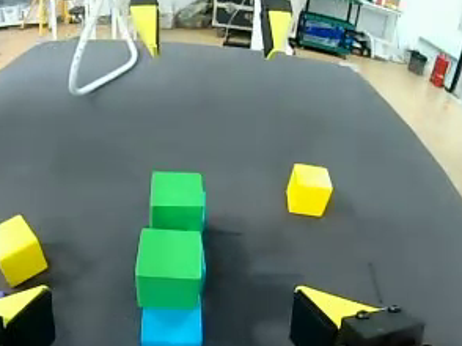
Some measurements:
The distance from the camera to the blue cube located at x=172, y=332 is 15 cm.
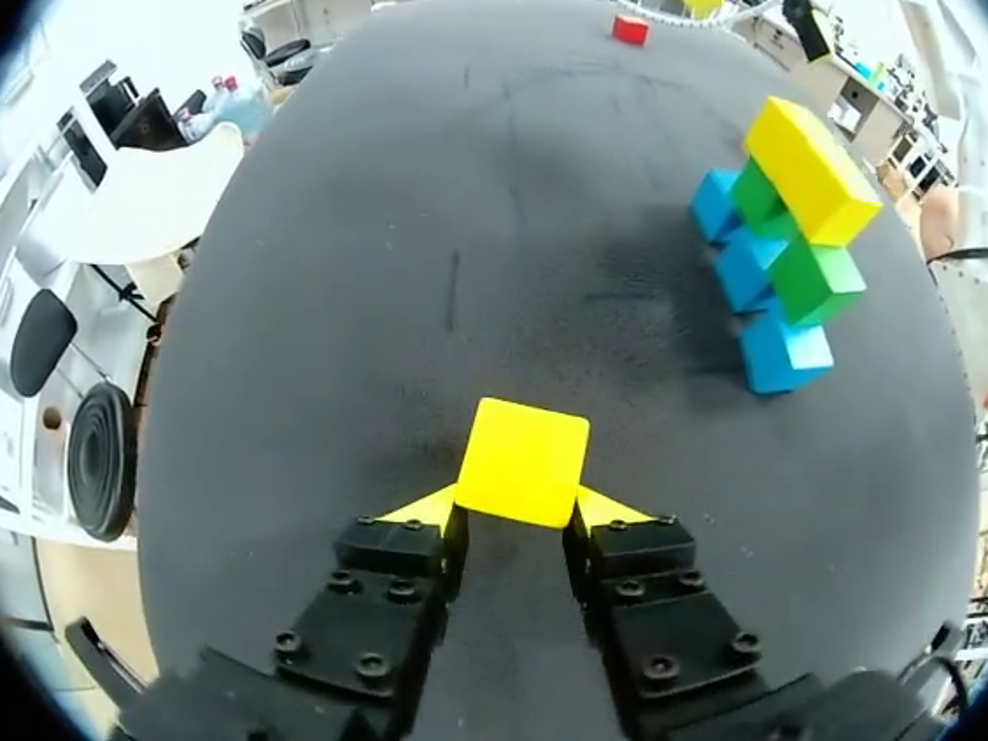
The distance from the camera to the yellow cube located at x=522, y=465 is 10 cm.
